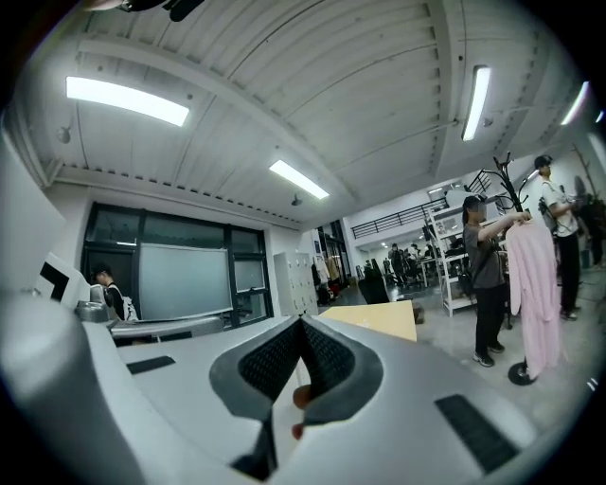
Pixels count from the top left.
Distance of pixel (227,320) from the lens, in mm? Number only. 2419
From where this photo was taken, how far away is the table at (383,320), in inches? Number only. 39.5
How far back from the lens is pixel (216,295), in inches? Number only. 93.4
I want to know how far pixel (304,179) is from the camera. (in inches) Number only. 71.5
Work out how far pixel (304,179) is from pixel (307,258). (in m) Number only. 2.137
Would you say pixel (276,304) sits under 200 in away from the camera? yes
